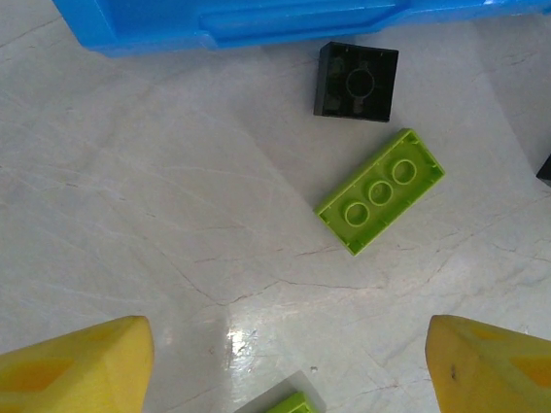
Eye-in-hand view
Question: Seen from the camera, does reaching the lime-green lego at (294, 410) from its right put the hand between the green lego at (402, 171) and the lime-green lego at (294, 410)?
Answer: yes

Question: If a spotlight crossed the photo starting at the left edge, would it light the blue tray at (123, 6) after or before lighting the centre?
Answer: before

Question: If you slide a card upward over the picture from the bottom, which of the lime-green lego at (294, 410) or the green lego at (402, 171) disappears later?
Answer: the green lego

Question: Moving the center of a region of interest from the lime-green lego at (294, 410) over to the green lego at (402, 171), is the horizontal move to the left or right?
Answer: right

